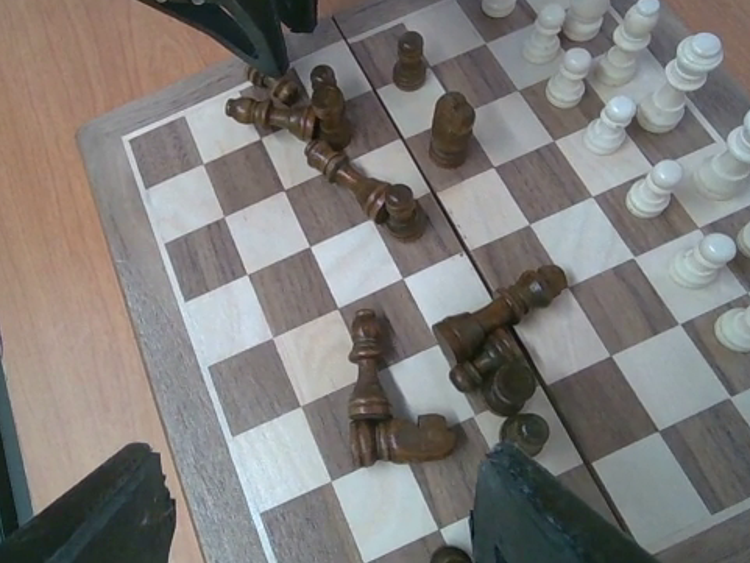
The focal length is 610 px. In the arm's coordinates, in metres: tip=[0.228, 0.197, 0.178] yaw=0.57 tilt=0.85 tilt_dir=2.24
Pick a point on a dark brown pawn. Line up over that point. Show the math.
Dark brown pawn: at (452, 113)
Where the gripper would land: (362, 499)
Error right in the image ≈ 0.040 m
Error up in the image ≈ 0.141 m
Image right, in the arm's axes = (cos(yaw), sin(yaw)) = (cos(0.57), sin(0.57)) = (0.842, 0.540)
Image up, in the arm's axes = (-sin(yaw), cos(yaw)) = (-0.540, 0.842)
Move = error right × image right + error up × image up = 0.040 × (0.842, 0.540) + 0.141 × (-0.540, 0.842) = (-0.042, 0.140) m
Goal = tip + move = (0.228, 0.197) + (-0.042, 0.140) = (0.186, 0.337) m
Length of the move = √((-0.042)² + 0.140²) = 0.146 m
Lined up before the move (within 0.02 m)? 0.146 ≥ 0.02, so no
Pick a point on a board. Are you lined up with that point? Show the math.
Board: at (247, 261)
Where the gripper would land: (362, 499)
Error right in the image ≈ -0.049 m
Error up in the image ≈ 0.096 m
Image right, in the arm's axes = (cos(yaw), sin(yaw)) = (cos(0.57), sin(0.57)) = (0.842, 0.540)
Image up, in the arm's axes = (-sin(yaw), cos(yaw)) = (-0.540, 0.842)
Move = error right × image right + error up × image up = -0.049 × (0.842, 0.540) + 0.096 × (-0.540, 0.842) = (-0.093, 0.054) m
Goal = tip + move = (0.228, 0.197) + (-0.093, 0.054) = (0.135, 0.251) m
Length of the move = √((-0.093)² + 0.054²) = 0.108 m
Lined up (within 0.02 m)? 0.108 ≥ 0.02, so no
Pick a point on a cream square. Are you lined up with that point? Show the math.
Cream square: at (666, 370)
Where the gripper would land: (362, 499)
Error right in the image ≈ 0.116 m
Error up in the image ≈ 0.046 m
Image right, in the arm's axes = (cos(yaw), sin(yaw)) = (cos(0.57), sin(0.57)) = (0.842, 0.540)
Image up, in the arm's axes = (-sin(yaw), cos(yaw)) = (-0.540, 0.842)
Move = error right × image right + error up × image up = 0.116 × (0.842, 0.540) + 0.046 × (-0.540, 0.842) = (0.073, 0.101) m
Goal = tip + move = (0.228, 0.197) + (0.073, 0.101) = (0.301, 0.298) m
Length of the move = √(0.073² + 0.101²) = 0.125 m
Lined up (within 0.02 m)? 0.125 ≥ 0.02, so no
